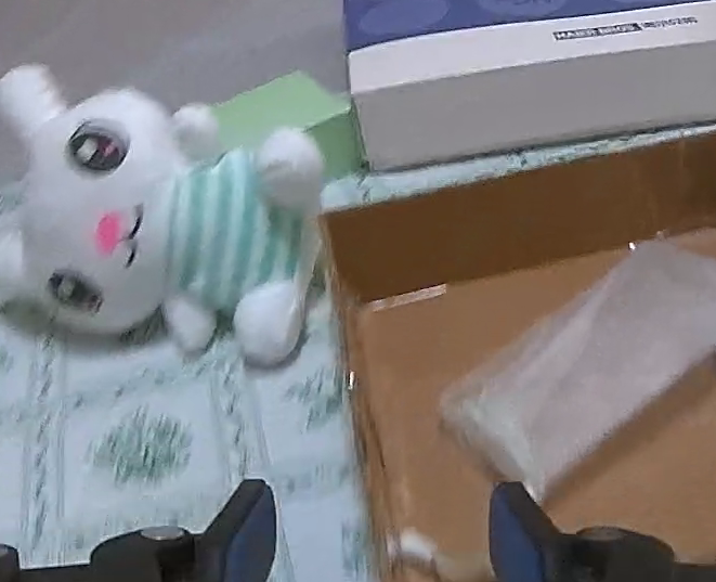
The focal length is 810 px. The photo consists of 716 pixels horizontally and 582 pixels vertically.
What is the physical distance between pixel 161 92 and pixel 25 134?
0.898 ft

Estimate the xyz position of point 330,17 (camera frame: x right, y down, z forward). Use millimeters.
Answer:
(-25, -241, 687)

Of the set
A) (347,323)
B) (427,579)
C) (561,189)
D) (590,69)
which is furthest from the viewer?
(590,69)

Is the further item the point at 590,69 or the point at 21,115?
the point at 590,69

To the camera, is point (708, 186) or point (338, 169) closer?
point (708, 186)

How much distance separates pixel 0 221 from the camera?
0.545m

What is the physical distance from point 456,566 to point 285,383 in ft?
0.449

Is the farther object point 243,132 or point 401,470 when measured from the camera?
point 243,132

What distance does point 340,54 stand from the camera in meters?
0.626

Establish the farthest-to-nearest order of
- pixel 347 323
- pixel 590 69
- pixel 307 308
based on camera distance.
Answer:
pixel 590 69 > pixel 307 308 > pixel 347 323

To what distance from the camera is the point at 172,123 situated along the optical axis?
1.257 ft

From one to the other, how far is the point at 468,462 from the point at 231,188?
0.562 ft

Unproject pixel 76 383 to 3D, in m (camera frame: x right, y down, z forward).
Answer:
(-0.151, 0.049, 0.412)

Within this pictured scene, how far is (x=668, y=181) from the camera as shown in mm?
388

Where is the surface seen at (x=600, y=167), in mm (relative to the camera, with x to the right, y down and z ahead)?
(118, -60, 378)

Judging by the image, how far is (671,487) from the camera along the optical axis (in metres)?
0.306

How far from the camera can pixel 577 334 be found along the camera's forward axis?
33.7 cm

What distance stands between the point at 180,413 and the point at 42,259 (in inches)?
4.17

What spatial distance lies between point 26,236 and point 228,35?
1.251 ft

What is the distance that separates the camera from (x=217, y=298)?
1.325ft

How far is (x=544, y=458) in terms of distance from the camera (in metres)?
0.304

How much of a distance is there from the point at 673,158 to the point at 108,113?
0.282 meters

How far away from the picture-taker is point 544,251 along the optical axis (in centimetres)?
40.2
